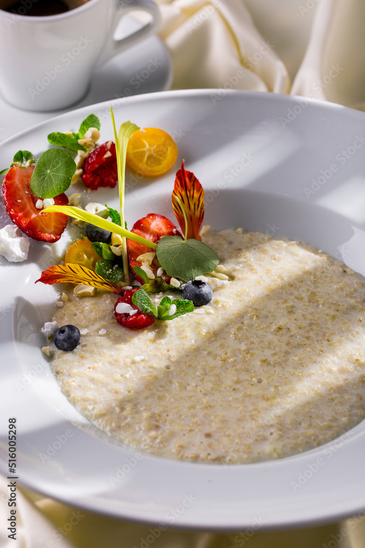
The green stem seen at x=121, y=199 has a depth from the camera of 39.5 cm.
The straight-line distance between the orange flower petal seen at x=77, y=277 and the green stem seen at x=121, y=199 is 4.3 cm.
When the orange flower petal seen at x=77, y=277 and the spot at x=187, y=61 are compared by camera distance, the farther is the spot at x=187, y=61.
